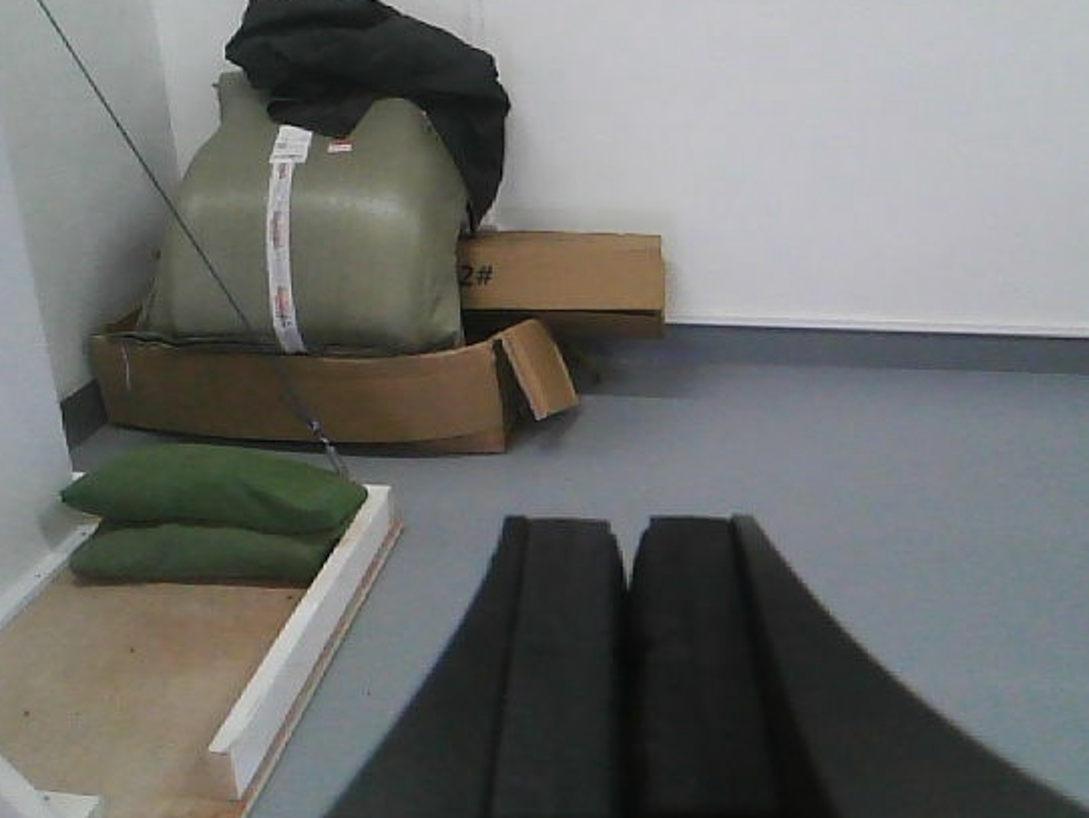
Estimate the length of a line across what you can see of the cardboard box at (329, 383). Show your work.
Real size ~ 97.1 cm
Opposite edges: (99, 382), (571, 386)
Apparent size = sqrt((571 - 99)**2 + (386 - 382)**2) = 472 px
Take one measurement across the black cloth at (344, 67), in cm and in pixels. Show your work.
Real size ~ 59.7 cm
Opposite edges: (244, 14), (503, 151)
Apparent size = sqrt((503 - 244)**2 + (151 - 14)**2) = 293 px
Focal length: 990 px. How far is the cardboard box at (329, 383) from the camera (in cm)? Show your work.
Distance from the camera = focal length * real size / apparent size = 990 * 97.1 / 472 = 203.7 cm
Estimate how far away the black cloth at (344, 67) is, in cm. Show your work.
Distance from the camera = focal length * real size / apparent size = 990 * 59.7 / 293 = 201.7 cm
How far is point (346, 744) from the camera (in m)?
1.30
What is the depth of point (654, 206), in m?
2.40
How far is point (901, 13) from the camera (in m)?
2.20
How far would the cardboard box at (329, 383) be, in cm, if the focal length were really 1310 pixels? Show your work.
Distance from the camera = focal length * real size / apparent size = 1310 * 97.1 / 472 = 269.5 cm
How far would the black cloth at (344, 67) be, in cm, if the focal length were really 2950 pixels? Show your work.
Distance from the camera = focal length * real size / apparent size = 2950 * 59.7 / 293 = 601.1 cm
